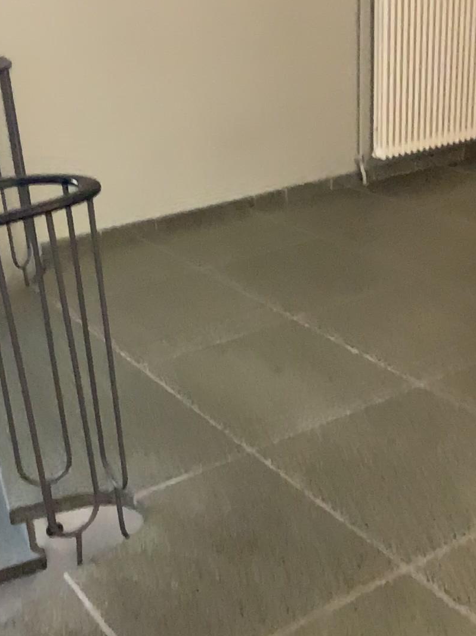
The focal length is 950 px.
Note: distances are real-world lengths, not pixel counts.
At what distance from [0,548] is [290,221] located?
2562 millimetres

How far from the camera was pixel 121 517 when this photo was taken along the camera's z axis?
2594 millimetres

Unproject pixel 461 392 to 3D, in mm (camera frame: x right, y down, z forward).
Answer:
(720, 238, 3043)

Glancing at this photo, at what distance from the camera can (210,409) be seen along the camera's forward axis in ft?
9.99

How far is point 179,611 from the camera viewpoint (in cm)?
218

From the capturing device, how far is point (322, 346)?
11.2ft

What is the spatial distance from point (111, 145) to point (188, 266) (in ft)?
2.45

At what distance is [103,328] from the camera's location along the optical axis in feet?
8.03

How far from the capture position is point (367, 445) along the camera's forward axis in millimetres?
2782

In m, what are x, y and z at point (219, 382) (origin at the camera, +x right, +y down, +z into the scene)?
(-0.06, 0.22, 3.21)

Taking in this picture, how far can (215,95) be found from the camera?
4806 millimetres

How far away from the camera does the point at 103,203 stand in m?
4.67

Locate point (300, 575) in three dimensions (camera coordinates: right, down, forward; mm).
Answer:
(149, 619, 2269)

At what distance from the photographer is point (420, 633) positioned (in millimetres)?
2057
